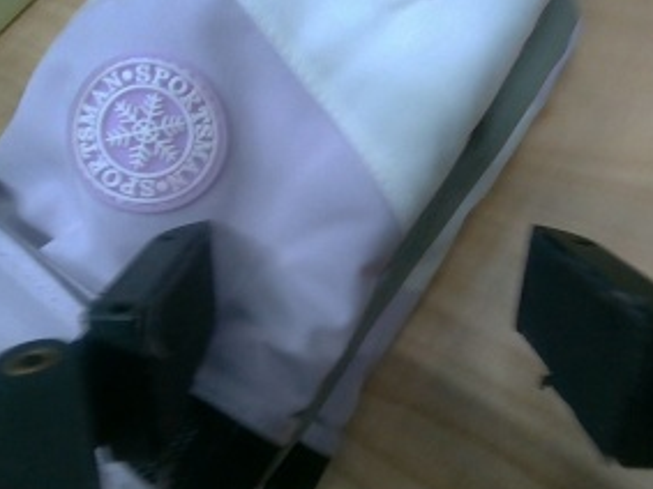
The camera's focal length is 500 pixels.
Operator: Which would the camera see as farther away: point [400, 141] or point [49, 12]?
Robot: It would be point [49, 12].
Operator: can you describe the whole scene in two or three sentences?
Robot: a lilac and white fabric item with a grey strip along one side lies on a light wooden surface. it has a round purple badge with a white snowflake in the middle and the word sportsman repeated around it. dark gripper parts come in from the left and right, and the image is a bit blurry.
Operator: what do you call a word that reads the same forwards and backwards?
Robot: a palindrome
Operator: Give the depth of the round snowflake badge at [148, 134] relative to the camera. Give it in millimeters.
Robot: 103 mm.
Operator: Estimate depth: point [266, 402]. Give it in millimeters.
Robot: I'd say 102 mm.
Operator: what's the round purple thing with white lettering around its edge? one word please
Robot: badge
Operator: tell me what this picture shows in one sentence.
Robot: a close-up of a lilac and white fabric item with a round snowflake badge, lying on a wooden surface between dark gripper fingers.
